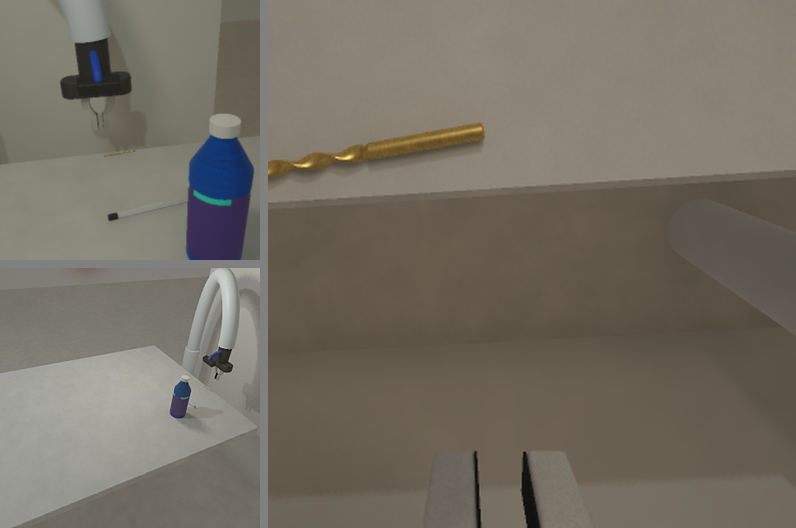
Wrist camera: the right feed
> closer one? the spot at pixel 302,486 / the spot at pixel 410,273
The spot at pixel 302,486.
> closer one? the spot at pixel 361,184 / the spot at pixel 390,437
The spot at pixel 361,184.
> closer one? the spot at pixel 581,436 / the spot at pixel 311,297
The spot at pixel 581,436.
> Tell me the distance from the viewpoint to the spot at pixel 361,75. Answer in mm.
Approximately 119mm.
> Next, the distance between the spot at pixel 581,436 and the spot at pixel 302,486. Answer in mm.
Approximately 299mm.
